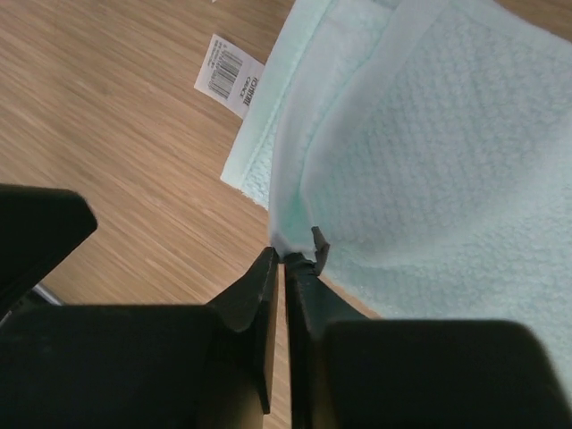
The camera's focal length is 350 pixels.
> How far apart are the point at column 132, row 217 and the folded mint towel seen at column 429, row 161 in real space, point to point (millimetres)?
The distance is about 203 mm.
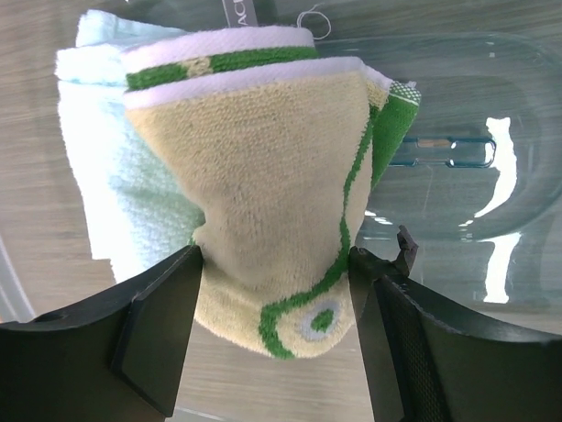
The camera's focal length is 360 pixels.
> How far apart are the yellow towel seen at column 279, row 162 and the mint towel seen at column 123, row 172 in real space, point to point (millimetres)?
The distance is about 75 mm.
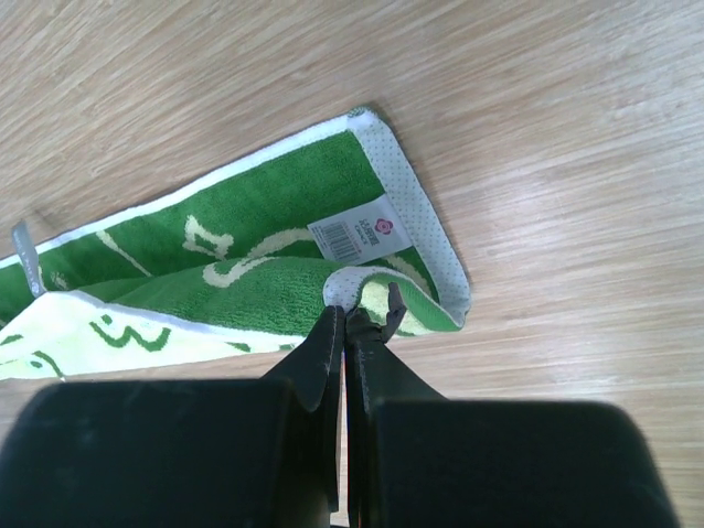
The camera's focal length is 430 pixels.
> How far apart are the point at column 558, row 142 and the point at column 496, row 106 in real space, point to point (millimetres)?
The distance is about 29 mm.
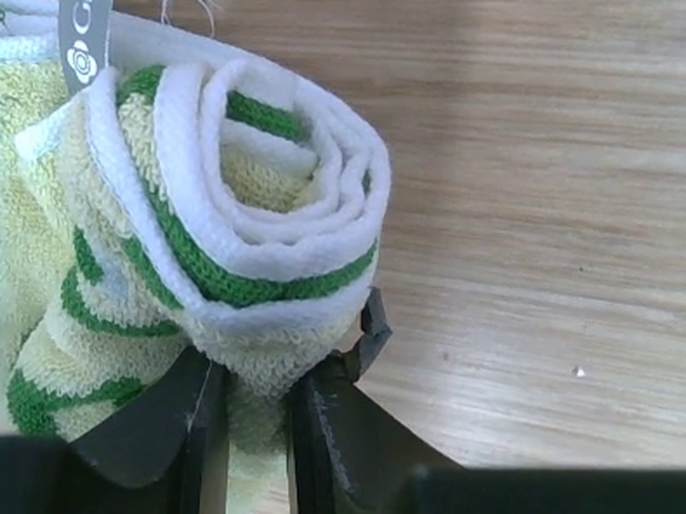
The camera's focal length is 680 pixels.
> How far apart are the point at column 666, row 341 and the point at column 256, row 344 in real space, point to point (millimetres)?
The distance is about 89 mm.
